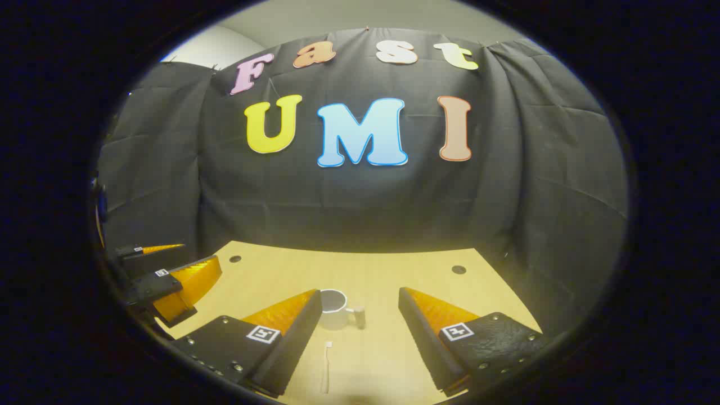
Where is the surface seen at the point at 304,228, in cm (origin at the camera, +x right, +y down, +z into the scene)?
(-22.2, 3.9, 78.7)

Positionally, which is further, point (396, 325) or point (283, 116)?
point (283, 116)

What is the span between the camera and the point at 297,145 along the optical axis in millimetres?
662

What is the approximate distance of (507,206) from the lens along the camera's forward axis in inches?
23.70

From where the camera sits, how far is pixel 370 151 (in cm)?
62.2

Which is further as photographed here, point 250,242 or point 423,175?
point 250,242

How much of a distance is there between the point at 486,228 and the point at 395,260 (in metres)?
0.448

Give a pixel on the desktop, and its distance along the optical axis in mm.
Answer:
[405, 270], 566 mm

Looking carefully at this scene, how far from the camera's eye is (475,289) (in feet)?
1.408

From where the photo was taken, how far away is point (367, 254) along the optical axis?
669mm

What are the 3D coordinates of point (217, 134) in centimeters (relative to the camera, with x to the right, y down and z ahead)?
(-75.0, -52.8, 68.7)

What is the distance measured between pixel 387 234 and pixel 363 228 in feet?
0.329

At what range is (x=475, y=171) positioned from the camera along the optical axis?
23.31 inches

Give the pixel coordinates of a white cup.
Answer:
(335, 307)

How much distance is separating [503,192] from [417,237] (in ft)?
1.455

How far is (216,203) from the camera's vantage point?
2.755 feet

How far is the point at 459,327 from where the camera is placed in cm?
6.7

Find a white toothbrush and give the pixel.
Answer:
(326, 370)

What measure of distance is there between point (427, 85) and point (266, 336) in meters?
0.828

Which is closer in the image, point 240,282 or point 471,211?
point 240,282
